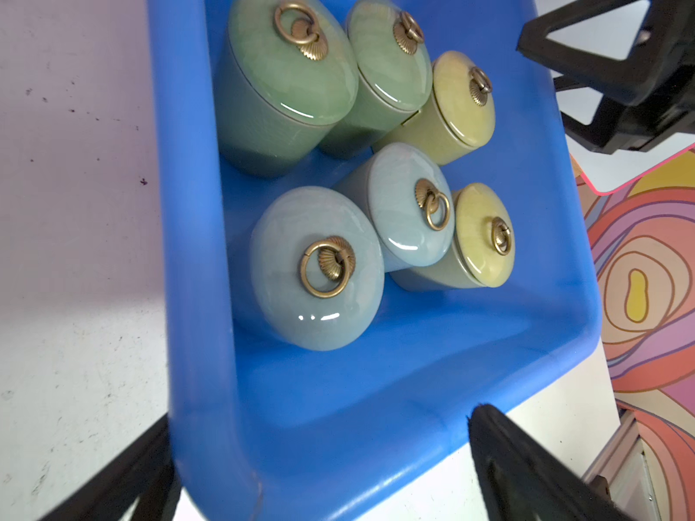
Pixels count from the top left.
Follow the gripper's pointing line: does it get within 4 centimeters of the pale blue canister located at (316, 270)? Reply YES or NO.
YES
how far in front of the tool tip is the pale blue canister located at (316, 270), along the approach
2.2 inches
